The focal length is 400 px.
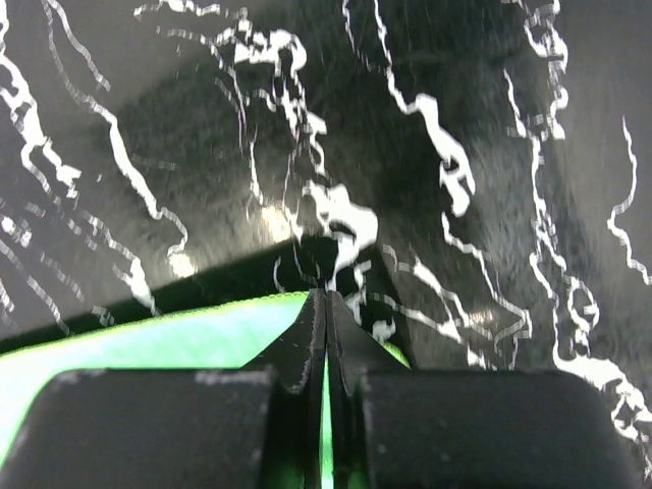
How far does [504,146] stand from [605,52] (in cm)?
4.6

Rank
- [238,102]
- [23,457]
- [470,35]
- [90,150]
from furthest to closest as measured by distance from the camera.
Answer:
[90,150] > [238,102] > [470,35] > [23,457]

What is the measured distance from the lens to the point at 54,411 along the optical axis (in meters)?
0.032

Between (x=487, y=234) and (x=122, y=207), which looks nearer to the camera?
(x=487, y=234)

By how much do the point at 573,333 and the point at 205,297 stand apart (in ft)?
0.615

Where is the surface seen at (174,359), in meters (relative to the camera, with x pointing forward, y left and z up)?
(0.199, 0.078, -0.055)

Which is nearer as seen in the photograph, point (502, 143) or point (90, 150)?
point (502, 143)

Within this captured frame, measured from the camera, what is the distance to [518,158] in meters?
0.164

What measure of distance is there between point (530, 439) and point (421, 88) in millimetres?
155

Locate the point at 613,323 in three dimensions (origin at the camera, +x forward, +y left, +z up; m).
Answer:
(0.182, -0.131, -0.034)

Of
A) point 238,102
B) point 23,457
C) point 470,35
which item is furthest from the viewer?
point 238,102

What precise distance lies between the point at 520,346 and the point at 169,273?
0.611ft

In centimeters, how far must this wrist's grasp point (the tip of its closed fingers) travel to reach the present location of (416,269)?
6.0

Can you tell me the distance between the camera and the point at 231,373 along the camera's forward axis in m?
0.034

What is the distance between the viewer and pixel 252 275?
0.684ft

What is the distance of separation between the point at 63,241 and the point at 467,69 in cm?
22.5

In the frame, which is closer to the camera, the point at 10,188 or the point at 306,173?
the point at 306,173

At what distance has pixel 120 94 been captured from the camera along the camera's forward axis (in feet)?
0.607

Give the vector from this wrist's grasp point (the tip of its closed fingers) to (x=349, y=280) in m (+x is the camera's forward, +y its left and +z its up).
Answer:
(0.050, -0.012, 0.004)

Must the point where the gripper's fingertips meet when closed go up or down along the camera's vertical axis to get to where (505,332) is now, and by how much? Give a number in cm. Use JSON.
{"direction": "down", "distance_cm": 2.2}

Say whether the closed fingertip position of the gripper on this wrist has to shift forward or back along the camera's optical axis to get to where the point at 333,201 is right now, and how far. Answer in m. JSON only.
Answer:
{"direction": "forward", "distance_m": 0.036}

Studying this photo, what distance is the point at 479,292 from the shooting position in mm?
189

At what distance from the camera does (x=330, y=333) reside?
102mm

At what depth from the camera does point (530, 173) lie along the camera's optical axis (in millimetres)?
165

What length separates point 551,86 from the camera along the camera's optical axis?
0.499 ft

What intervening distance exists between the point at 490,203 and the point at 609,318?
7.9 cm

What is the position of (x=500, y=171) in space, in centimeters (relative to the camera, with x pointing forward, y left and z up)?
(16.7, -7.2, 3.3)
